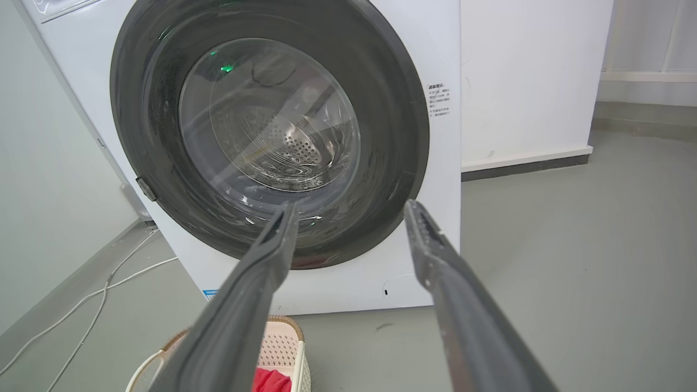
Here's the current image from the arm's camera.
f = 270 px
The camera is separated from the laundry basket at pixel (283,343) by 55 cm.
The z-distance from the camera to the surface at (124,245) is 131 cm.
The distance between the lens and the surface at (306,246) is 49 cm.
Of the surface at (107,228) and the surface at (112,354), the more distant from the viewpoint is the surface at (107,228).
Seen from the camera, the surface at (193,92) lies at a depth of 41 cm.
